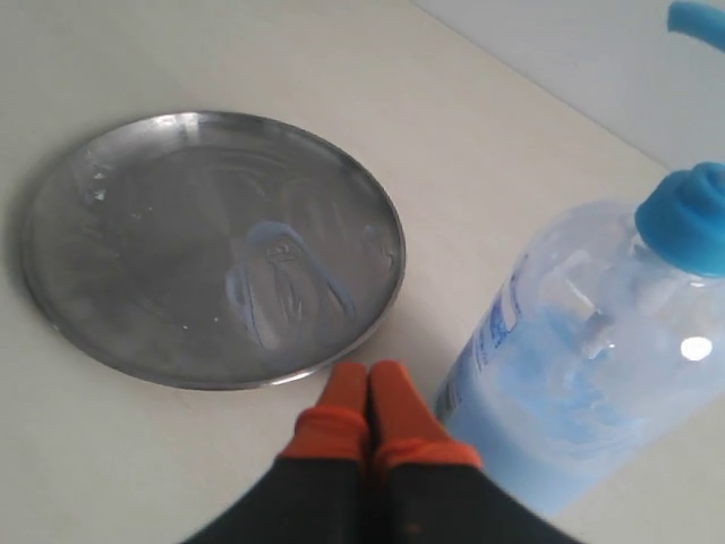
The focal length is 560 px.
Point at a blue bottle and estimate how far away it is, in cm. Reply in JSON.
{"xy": [595, 350], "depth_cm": 19.6}
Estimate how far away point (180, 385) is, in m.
0.316
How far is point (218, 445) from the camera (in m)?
0.308
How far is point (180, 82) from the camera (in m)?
0.507
